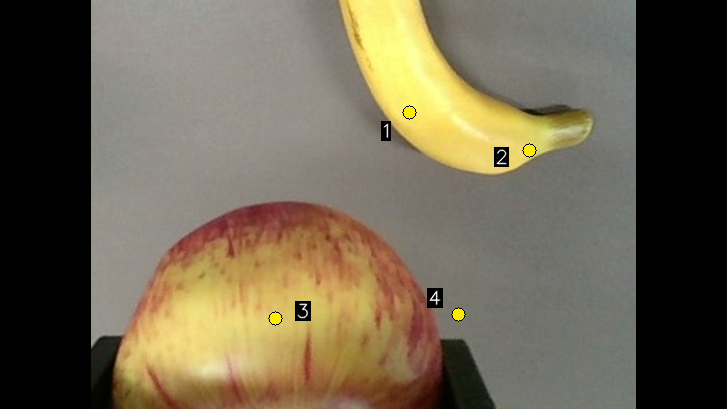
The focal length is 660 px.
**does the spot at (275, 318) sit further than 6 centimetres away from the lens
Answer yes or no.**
yes

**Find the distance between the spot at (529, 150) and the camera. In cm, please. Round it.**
Close to 32 centimetres.

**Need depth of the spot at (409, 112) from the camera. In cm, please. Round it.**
It's 30 centimetres away.

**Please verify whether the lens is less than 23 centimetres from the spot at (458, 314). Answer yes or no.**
no

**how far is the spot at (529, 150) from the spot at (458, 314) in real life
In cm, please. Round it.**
approx 11 centimetres

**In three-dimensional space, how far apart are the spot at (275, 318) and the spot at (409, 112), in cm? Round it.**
Best guess: 19 centimetres.

